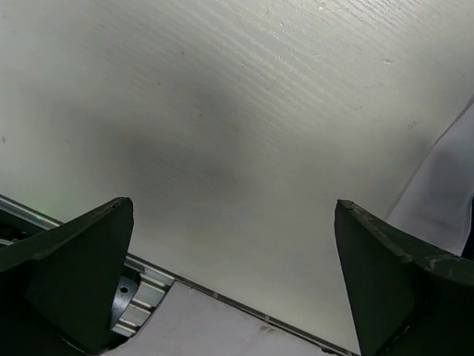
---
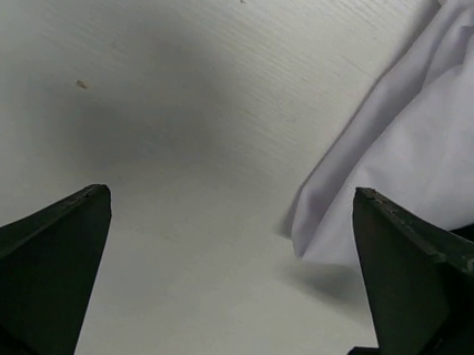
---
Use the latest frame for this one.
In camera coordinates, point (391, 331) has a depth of 11.2 cm.
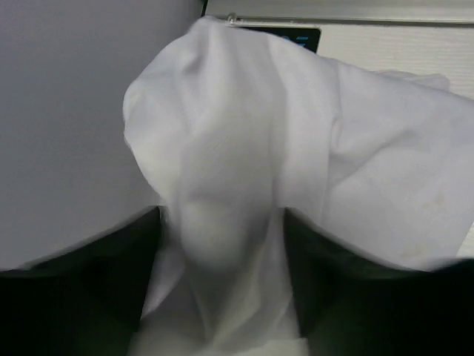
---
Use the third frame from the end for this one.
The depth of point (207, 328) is 33.3 cm.
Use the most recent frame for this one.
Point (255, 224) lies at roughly 14.4 cm from the camera.
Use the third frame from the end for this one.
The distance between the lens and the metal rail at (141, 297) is 32.2 cm.
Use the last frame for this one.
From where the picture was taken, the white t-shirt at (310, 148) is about 16.0 cm away.
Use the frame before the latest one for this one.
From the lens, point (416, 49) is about 24.5 cm away.
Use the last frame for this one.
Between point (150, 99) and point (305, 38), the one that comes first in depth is point (150, 99).
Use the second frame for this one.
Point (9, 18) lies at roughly 22.9 cm from the camera.
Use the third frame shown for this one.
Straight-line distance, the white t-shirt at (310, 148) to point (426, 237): 11.4 cm.
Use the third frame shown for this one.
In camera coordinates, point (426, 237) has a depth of 19.8 cm.
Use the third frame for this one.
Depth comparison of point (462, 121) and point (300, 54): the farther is point (462, 121).
